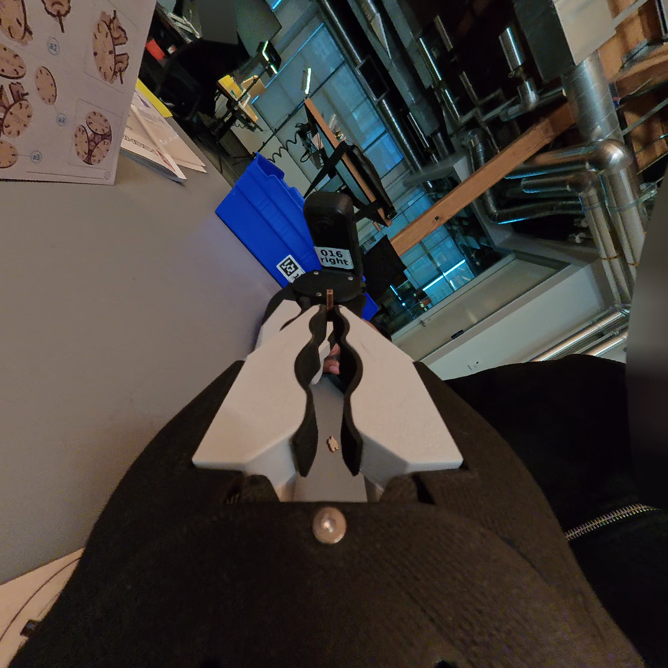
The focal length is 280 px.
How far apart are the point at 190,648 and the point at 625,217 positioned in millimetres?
3085

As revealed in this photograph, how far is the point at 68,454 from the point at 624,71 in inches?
147.75

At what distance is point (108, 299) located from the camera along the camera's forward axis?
0.17 meters

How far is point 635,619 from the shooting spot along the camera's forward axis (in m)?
0.19

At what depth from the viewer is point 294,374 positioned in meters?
0.09

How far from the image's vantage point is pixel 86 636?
3.9 cm

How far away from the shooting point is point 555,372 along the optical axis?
1.177ft

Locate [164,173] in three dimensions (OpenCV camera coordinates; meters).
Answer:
(-0.207, -0.195, 0.341)

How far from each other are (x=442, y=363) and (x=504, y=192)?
92.34 inches

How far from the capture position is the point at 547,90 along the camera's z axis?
241.8 centimetres

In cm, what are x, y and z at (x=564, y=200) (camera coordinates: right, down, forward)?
(236.6, -137.1, 287.3)

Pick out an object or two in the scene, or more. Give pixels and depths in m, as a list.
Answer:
- blue bin [260,216]: 0.404 m
- grey tabletop [90,325]: 0.151 m
- tiny wooden scrap [332,444]: 0.278 m
- open instruction sheet [54,90]: 0.164 m

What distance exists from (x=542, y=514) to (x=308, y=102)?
180.5 centimetres

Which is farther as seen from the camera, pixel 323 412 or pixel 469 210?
pixel 469 210

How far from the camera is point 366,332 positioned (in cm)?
11.1

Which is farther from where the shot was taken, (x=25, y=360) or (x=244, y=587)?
(x=25, y=360)

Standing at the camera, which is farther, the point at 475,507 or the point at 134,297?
the point at 134,297

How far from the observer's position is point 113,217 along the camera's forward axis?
21.8cm
